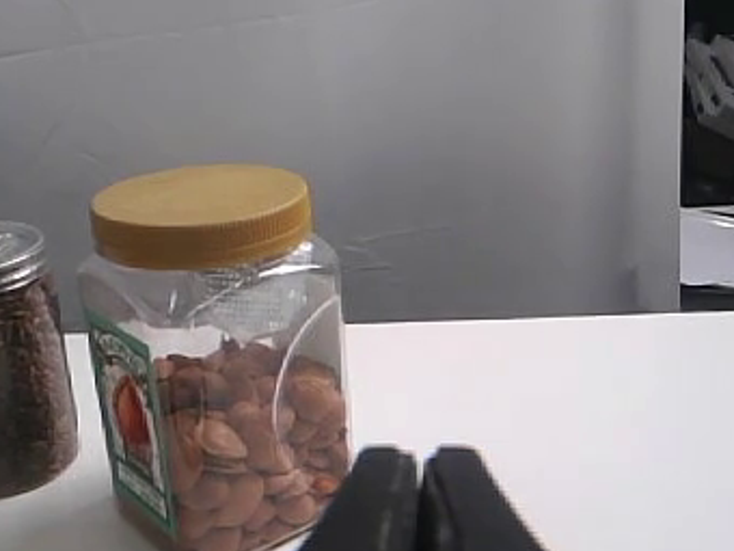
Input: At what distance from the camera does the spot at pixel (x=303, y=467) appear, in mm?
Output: Roughly 490 mm.
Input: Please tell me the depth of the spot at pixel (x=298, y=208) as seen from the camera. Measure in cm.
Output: 46.0 cm or so.
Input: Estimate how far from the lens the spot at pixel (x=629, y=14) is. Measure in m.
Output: 0.866 m, roughly.
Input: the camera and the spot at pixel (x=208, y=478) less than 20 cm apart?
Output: no
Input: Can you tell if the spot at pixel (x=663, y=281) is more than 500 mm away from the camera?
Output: yes
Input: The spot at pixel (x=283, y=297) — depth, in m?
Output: The spot at pixel (x=283, y=297) sits about 0.457 m away.
